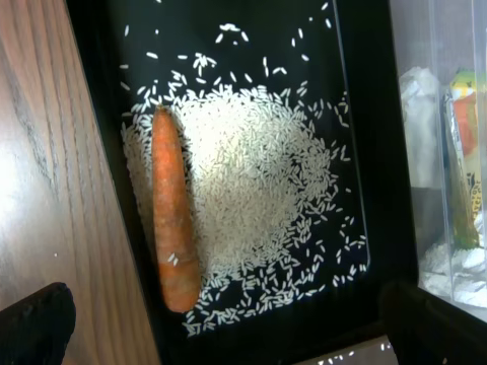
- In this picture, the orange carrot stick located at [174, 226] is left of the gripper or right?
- left
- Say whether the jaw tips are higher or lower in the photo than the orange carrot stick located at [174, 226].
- lower
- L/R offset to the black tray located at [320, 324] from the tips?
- 7.8 cm to the right
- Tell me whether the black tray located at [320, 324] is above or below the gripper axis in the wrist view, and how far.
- 14.9 cm down
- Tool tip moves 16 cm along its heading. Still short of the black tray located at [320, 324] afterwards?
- no
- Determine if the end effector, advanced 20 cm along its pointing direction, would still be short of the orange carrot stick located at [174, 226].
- no
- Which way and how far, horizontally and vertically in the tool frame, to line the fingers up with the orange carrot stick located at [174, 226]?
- 3.0 cm to the left and 4.1 cm down
